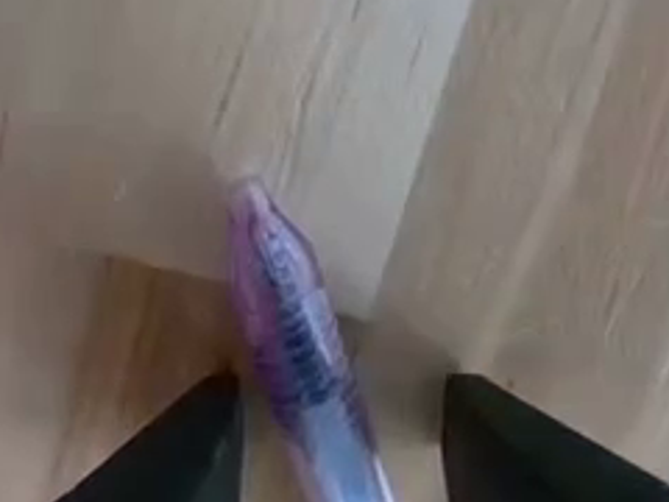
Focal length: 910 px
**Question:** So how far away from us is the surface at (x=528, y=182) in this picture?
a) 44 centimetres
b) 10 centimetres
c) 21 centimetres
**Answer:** b

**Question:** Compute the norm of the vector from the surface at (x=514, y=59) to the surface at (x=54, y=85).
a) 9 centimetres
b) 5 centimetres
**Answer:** b

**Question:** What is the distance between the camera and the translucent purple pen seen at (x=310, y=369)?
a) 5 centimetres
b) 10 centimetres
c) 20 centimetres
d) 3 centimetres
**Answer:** b

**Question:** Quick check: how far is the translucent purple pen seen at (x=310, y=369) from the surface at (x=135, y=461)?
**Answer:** 3 centimetres

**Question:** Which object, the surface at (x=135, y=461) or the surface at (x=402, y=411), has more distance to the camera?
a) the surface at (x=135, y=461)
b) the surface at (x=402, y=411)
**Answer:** b

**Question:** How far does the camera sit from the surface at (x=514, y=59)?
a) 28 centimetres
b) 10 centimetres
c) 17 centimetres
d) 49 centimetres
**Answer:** b

